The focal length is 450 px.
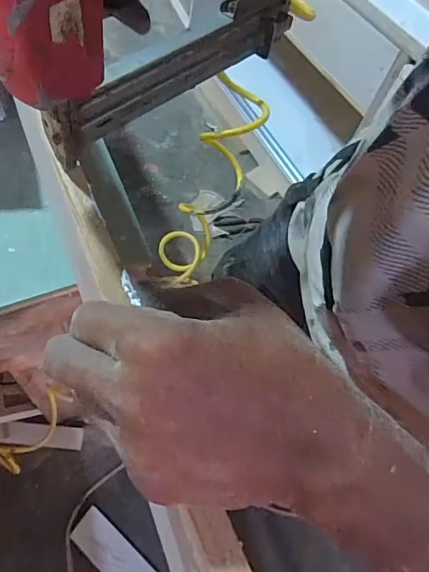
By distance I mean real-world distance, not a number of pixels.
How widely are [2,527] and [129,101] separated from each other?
1.228m

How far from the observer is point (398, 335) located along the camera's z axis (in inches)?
13.94

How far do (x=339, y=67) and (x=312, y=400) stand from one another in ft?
3.837

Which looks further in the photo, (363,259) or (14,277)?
(14,277)

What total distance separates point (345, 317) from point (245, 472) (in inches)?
8.34

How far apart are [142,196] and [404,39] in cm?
92.7

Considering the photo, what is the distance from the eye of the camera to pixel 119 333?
18.2 centimetres

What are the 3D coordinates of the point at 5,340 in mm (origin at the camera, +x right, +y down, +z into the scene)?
(-294, 67, 601)

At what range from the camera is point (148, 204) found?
157.6 centimetres

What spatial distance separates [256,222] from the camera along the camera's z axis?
163.4 centimetres

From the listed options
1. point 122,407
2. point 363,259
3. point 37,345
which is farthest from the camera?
point 37,345

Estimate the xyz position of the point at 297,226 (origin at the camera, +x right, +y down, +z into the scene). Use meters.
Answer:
(0.104, -0.094, 0.643)

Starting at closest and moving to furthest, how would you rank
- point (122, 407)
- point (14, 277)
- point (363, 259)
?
point (122, 407) < point (363, 259) < point (14, 277)

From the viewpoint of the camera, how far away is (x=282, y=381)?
0.631 ft

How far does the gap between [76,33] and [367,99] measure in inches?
43.61

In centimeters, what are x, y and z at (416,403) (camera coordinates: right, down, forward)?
(13.4, 7.3, 37.0)

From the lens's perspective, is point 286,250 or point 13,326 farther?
point 286,250

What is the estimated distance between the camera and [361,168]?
0.342m

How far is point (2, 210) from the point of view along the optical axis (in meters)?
0.566

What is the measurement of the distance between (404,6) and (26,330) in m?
1.064

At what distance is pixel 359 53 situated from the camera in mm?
1083

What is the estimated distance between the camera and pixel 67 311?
0.600 metres

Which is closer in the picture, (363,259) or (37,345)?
(363,259)
